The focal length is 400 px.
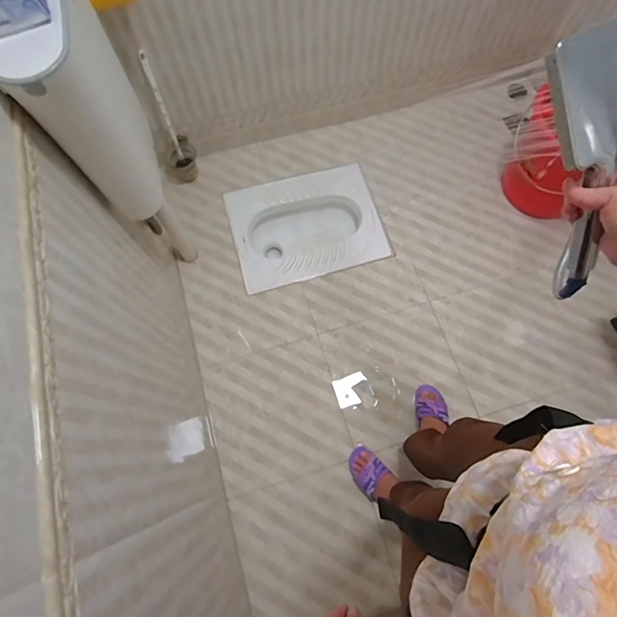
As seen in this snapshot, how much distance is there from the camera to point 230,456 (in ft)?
4.06

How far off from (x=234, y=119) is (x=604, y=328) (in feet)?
5.01

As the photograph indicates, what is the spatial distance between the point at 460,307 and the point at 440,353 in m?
0.18

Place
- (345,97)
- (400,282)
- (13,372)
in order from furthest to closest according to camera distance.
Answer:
(345,97), (400,282), (13,372)

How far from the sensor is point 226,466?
4.029ft

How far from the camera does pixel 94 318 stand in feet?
2.22

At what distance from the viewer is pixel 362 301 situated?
1.41 m

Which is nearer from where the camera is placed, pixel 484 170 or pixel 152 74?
pixel 152 74

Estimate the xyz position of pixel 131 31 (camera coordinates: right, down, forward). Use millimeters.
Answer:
(-475, -742, 1066)

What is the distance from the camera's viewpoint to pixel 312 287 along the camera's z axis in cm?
140.6

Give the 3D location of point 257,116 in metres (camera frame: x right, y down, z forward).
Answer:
(-0.201, -0.760, 1.578)

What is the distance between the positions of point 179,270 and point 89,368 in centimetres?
90.2

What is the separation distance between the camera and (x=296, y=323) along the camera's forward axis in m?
1.38

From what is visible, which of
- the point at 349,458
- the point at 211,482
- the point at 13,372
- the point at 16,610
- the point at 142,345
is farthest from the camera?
the point at 349,458

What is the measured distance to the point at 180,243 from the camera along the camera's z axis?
56.56 inches

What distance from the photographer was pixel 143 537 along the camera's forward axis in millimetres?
622

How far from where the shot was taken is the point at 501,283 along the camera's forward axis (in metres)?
1.41

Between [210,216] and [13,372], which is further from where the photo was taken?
[210,216]

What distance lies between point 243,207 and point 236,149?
327 mm

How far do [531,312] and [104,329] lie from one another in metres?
1.31

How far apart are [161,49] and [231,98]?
349 mm

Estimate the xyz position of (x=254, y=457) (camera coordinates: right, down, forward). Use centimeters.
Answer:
(-16.9, 46.3, 123.7)
